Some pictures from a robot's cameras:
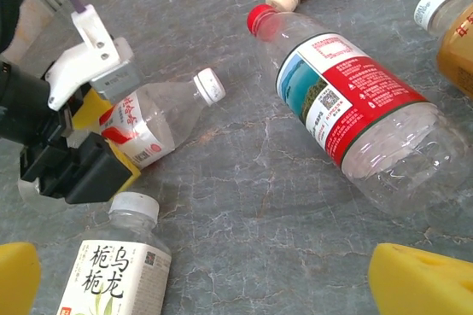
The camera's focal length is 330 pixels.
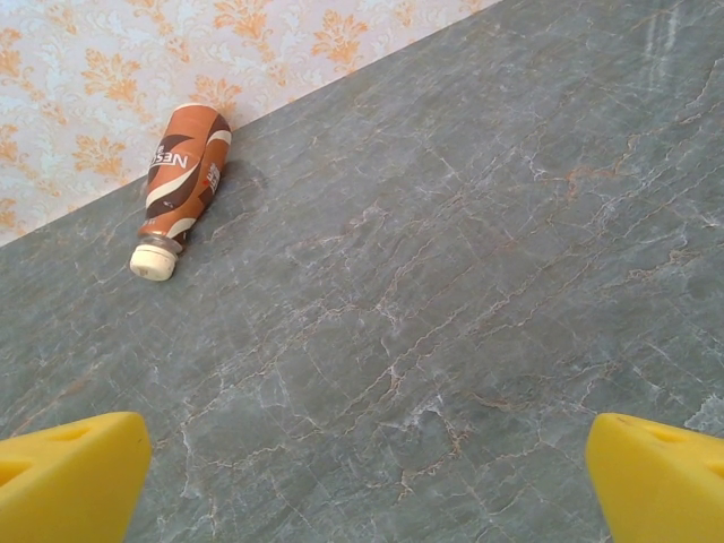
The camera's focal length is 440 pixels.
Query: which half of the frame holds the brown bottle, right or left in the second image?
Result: Left.
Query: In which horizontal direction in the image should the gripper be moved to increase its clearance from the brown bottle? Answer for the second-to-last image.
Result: Left.
